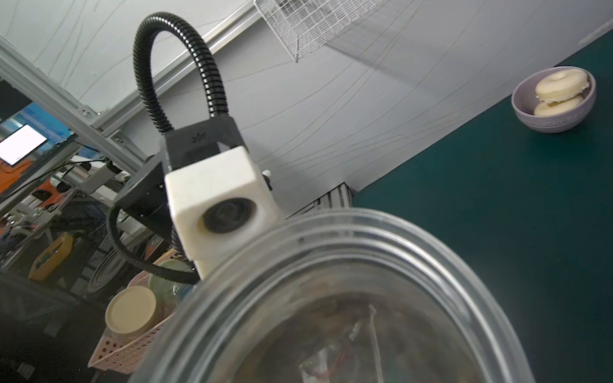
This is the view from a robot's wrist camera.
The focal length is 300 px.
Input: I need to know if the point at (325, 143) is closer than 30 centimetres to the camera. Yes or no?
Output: no
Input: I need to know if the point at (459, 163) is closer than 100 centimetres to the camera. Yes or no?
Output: yes
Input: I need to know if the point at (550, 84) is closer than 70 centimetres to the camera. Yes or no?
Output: yes
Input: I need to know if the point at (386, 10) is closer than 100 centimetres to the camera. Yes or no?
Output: yes
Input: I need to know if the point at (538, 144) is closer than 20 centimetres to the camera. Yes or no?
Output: no
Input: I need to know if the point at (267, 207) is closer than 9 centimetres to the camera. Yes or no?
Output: no
